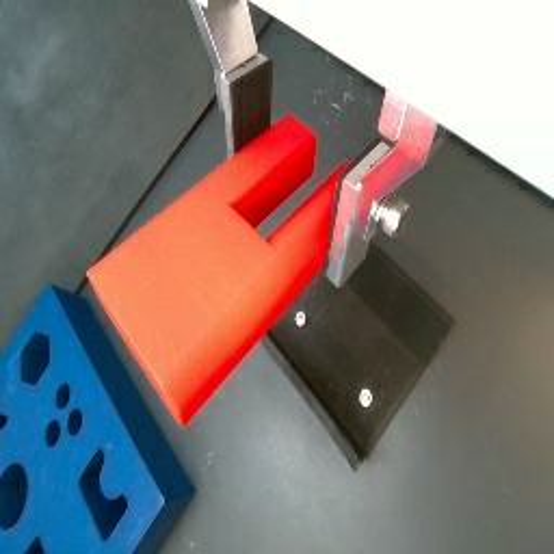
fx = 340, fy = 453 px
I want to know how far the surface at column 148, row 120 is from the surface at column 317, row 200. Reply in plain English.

My estimate is 31.4 centimetres.

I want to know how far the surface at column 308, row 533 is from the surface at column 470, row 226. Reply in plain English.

My estimate is 23.9 centimetres.

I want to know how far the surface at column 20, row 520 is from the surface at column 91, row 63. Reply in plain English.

My estimate is 34.8 centimetres.

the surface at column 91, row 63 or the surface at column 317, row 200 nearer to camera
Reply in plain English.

Pretty sure it's the surface at column 317, row 200.

